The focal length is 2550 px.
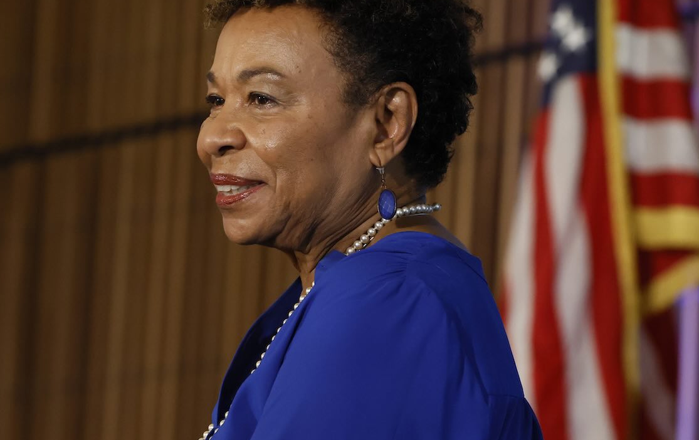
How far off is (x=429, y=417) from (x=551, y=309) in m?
3.70

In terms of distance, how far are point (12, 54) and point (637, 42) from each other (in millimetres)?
4400

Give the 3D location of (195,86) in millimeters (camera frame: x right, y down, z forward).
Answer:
(-568, -493, 9364)

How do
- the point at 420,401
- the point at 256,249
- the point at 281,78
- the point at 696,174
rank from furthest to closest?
the point at 256,249 > the point at 696,174 > the point at 281,78 > the point at 420,401

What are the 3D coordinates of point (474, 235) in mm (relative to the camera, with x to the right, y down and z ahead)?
(371, 45, 7538)

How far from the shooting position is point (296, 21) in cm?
346

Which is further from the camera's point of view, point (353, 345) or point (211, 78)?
point (211, 78)

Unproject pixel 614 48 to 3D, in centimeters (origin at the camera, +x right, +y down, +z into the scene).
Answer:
(69, -45, 665)

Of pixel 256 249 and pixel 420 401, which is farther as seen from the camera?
pixel 256 249

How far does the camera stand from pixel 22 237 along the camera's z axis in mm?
10188

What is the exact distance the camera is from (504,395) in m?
2.95

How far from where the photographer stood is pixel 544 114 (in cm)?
683

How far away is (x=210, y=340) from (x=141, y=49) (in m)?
1.32

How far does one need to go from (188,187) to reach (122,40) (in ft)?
2.56

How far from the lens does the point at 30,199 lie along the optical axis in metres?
10.3

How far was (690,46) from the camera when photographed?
6.99 meters

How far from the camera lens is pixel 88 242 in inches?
384

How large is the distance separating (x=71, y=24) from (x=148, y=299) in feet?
4.64

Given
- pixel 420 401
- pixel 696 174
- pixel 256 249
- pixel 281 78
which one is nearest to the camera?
pixel 420 401

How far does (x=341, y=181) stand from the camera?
11.5 feet

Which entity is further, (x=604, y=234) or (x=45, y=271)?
(x=45, y=271)

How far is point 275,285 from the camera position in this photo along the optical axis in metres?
8.58

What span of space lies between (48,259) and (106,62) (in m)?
0.80
